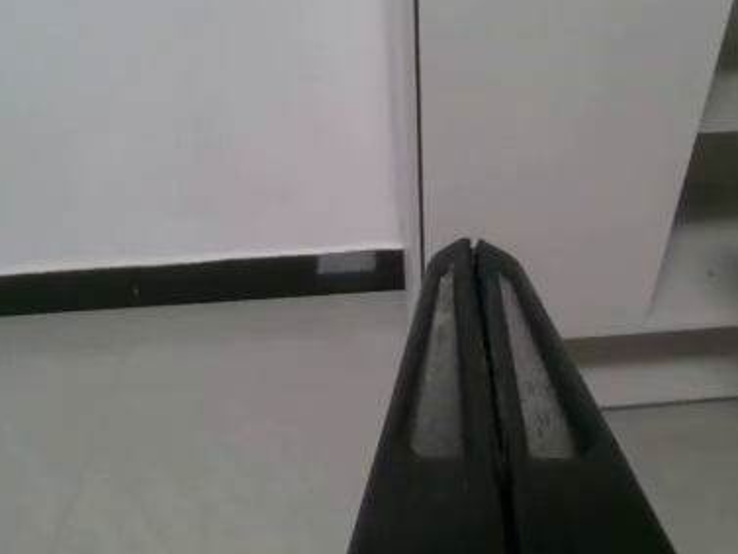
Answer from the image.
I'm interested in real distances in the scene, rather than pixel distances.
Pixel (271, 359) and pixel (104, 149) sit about 11.8 in from each other.
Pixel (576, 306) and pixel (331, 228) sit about 13.1 in from each other.
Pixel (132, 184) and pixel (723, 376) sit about 28.4 in from each other.
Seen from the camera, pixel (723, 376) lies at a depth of 27.9 in.
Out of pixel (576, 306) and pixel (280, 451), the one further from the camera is pixel (280, 451).
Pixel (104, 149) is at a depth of 28.8 in.
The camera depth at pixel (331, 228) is 31.4 in.
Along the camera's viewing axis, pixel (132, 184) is 29.8 in out.
